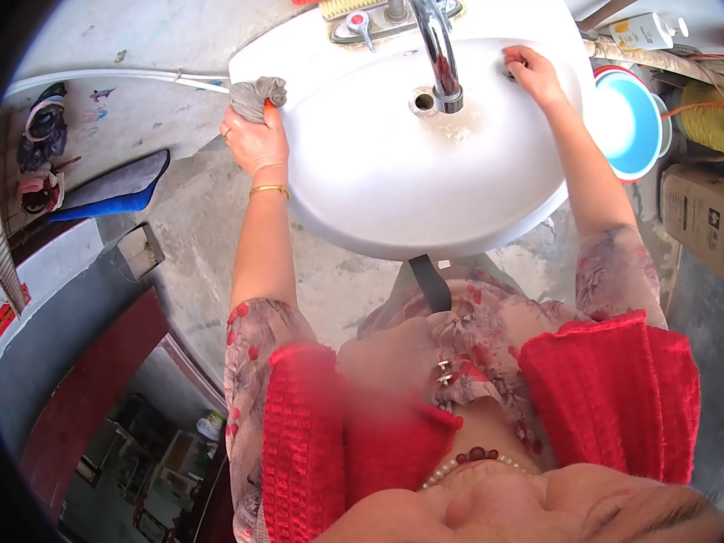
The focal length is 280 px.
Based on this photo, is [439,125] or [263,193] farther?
[439,125]

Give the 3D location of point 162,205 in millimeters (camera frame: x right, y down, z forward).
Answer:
(-1175, -375, 1283)

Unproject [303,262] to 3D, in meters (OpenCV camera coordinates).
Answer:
(-0.290, -0.044, 1.358)

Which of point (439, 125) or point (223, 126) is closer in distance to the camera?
point (223, 126)

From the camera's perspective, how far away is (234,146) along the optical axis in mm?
347

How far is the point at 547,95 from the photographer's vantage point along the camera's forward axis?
25.6 cm

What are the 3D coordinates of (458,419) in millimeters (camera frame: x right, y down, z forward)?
(66, 107, 172)

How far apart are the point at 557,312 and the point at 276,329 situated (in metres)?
0.30

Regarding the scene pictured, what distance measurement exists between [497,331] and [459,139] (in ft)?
1.21

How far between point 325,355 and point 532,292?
1.44 m

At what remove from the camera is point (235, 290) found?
0.931 ft

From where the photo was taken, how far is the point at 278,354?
20.2 centimetres

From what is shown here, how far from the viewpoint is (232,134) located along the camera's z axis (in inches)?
13.19

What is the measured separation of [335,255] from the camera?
1.34 m

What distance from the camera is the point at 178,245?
1.43 m

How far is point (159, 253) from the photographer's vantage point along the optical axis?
4.707 ft

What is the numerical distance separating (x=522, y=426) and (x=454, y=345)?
0.11 m

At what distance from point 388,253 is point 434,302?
0.453 feet

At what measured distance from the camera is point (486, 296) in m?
0.33

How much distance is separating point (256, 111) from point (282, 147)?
6.8 centimetres
